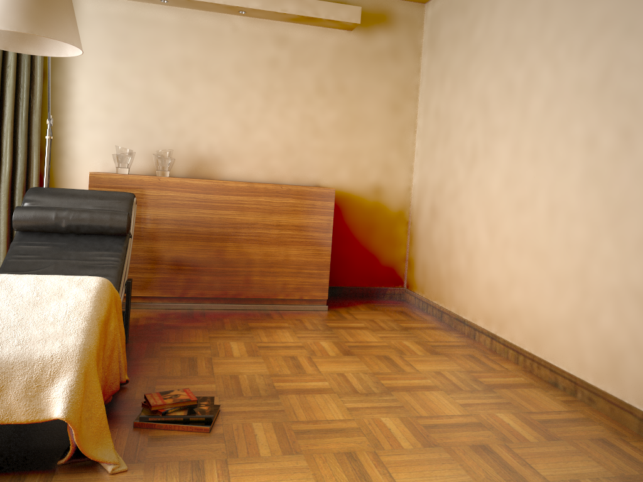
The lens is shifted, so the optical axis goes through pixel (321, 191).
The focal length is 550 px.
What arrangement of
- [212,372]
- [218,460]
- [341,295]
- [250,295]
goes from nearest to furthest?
1. [218,460]
2. [212,372]
3. [250,295]
4. [341,295]

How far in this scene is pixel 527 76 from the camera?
10.4 ft

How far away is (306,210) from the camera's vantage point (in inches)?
157

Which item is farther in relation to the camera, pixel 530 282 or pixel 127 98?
pixel 127 98

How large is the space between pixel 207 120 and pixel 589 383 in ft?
9.97

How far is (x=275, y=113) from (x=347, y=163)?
704 mm

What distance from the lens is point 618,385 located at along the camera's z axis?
7.85 ft

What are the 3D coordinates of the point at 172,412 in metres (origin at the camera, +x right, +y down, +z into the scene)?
(-0.55, 0.82, 2.07)

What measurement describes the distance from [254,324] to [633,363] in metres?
2.12

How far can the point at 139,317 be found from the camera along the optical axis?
352 cm

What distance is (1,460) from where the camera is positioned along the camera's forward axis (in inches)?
68.2

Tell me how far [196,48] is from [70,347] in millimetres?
2928

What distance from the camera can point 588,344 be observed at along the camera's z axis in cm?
258

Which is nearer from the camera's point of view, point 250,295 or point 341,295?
point 250,295

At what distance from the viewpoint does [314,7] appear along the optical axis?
4.16 meters

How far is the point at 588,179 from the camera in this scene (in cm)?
264

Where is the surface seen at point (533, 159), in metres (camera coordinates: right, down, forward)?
(1.17, -0.18, 3.07)

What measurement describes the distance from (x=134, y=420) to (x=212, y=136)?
8.24 feet

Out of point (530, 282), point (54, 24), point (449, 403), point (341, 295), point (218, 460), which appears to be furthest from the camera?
point (341, 295)

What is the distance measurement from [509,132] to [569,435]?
68.1 inches

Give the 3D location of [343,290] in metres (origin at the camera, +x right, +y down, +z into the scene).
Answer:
(0.18, 0.81, 4.53)

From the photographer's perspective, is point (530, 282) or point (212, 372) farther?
point (530, 282)

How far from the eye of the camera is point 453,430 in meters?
2.17
